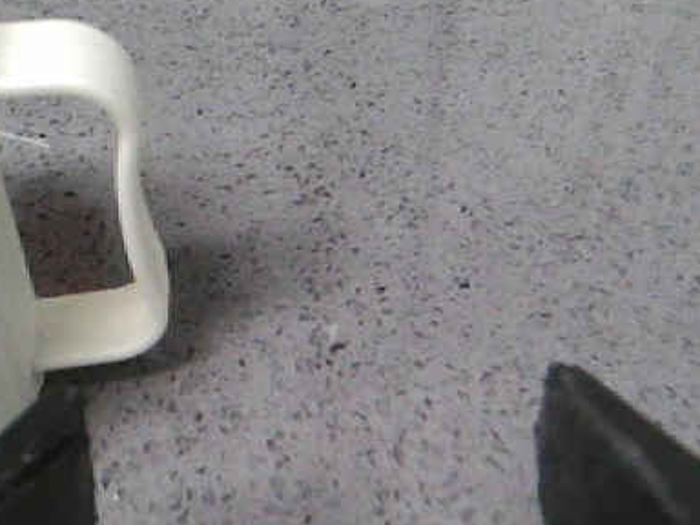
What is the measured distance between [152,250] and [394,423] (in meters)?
0.06

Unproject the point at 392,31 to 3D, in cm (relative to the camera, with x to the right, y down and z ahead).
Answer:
(1.4, -7.6, 29.2)

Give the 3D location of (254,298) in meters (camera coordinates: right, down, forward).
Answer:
(-0.023, 0.008, 0.215)

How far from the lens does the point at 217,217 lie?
232mm

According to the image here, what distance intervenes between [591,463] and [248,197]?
153mm

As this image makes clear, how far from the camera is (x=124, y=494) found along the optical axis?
0.18 metres

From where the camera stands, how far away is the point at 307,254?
0.23 m

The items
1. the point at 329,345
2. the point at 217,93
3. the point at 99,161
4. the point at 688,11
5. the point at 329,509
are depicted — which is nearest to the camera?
the point at 329,509

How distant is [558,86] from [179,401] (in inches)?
6.07

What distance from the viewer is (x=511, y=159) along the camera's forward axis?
25.3cm

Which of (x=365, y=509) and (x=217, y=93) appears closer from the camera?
(x=365, y=509)

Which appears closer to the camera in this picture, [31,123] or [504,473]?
[504,473]

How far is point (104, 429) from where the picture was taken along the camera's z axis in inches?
7.51

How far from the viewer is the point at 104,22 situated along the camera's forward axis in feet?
0.94

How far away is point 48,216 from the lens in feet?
0.76

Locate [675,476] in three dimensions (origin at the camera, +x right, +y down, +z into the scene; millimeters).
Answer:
(31, 20, 89)

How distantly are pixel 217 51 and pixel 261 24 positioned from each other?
0.068 feet

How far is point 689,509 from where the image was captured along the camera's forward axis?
0.271ft

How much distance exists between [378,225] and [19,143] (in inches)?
4.11

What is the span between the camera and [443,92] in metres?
0.27

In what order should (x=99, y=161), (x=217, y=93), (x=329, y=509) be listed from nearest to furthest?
1. (x=329, y=509)
2. (x=99, y=161)
3. (x=217, y=93)

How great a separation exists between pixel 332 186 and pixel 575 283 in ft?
0.22

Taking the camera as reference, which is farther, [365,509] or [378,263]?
[378,263]
